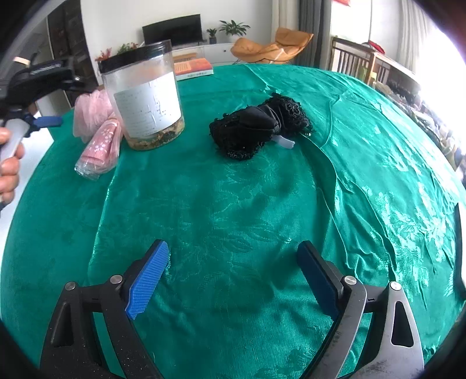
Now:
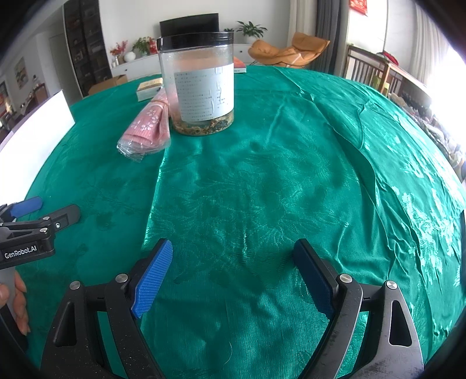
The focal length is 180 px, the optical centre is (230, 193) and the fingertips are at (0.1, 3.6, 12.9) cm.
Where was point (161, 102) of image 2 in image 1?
[116, 119]
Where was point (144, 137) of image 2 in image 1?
[97, 157]
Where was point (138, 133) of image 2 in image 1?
[92, 154]
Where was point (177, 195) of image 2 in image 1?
[119, 213]
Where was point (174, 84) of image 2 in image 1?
[116, 103]
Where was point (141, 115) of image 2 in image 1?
[96, 135]
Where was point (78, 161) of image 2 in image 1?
[52, 180]
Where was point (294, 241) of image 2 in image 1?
[218, 260]
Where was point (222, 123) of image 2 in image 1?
[169, 134]
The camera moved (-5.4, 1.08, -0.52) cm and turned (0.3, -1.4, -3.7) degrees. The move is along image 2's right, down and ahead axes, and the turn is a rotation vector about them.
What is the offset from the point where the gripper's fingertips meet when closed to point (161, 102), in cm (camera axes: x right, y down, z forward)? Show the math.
Match in image 1: (116, 119)
Lens distortion: too large to triangulate
Depth by eye ~ 20.5 cm
Right of the camera ~ -9.2 cm
Down from the camera ~ -12.2 cm
From the fingertips = (right, down, depth) - fingertips = (-9.2, -12.2, 20.5) - (0.1, 3.6, 12.9) = (-9.3, -15.8, 7.6) cm
Would the fingertips close on that exact spot? no
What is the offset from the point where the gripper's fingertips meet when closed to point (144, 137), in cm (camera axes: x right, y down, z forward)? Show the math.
Match in image 1: (97, 157)
Lens distortion: too large to triangulate
Depth by eye ~ 16.9 cm
Right of the camera ~ -9.2 cm
Down from the camera ~ -6.0 cm
From the fingertips = (right, down, depth) - fingertips = (-9.2, -6.0, 16.9) - (0.1, 3.6, 12.9) = (-9.3, -9.6, 4.0) cm
Would the fingertips close on that exact spot? no
